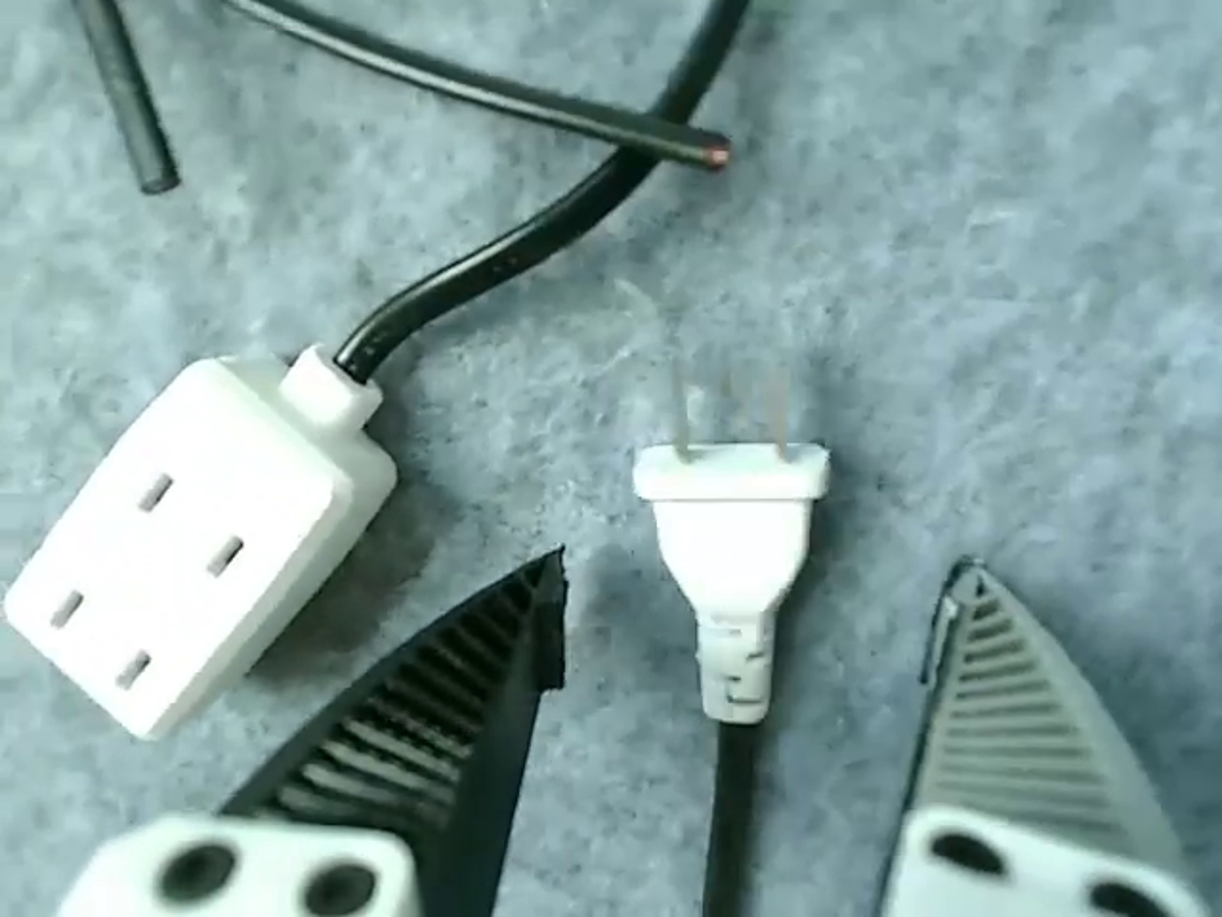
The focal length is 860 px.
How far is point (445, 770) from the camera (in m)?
0.089
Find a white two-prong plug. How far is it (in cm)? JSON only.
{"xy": [732, 501], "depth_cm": 11.6}
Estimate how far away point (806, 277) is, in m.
0.115
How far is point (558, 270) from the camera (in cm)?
12.0
